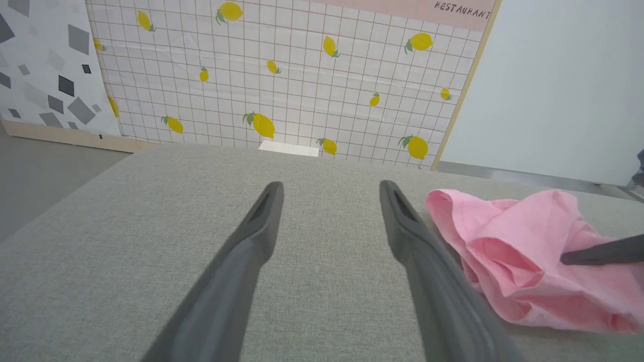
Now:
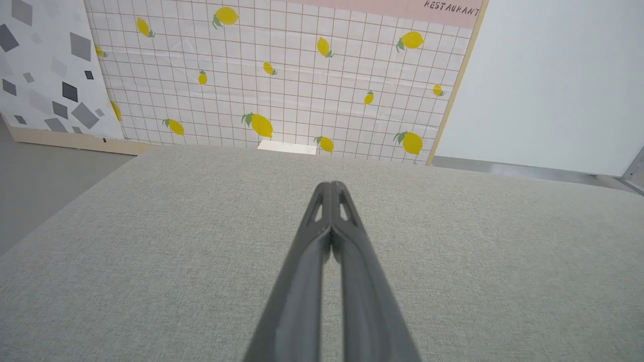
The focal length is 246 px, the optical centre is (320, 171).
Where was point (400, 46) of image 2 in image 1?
[409, 47]
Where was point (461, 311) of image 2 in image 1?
hidden
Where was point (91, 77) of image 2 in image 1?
[89, 71]
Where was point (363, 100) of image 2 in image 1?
[368, 102]
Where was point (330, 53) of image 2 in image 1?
[336, 53]
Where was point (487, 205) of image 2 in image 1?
hidden
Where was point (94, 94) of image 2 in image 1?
[91, 89]
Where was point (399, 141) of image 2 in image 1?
[404, 144]
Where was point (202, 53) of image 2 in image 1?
[204, 49]
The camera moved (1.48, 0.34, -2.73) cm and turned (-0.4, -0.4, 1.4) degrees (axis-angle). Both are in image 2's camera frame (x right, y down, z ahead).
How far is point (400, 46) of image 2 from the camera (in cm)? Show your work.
Match in image 1: (409, 47)
Lens distortion: small
Without the rotation = (409, 47) rotated by (0.4, 0.4, -1.4) degrees = (408, 42)
Parallax in x = 408 − 400 = 8 px, too small to triangulate
Depth ≈ 79.3 cm
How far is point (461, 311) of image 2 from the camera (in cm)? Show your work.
Match in image 1: hidden, so can't triangulate
Depth ≈ 21.5 cm
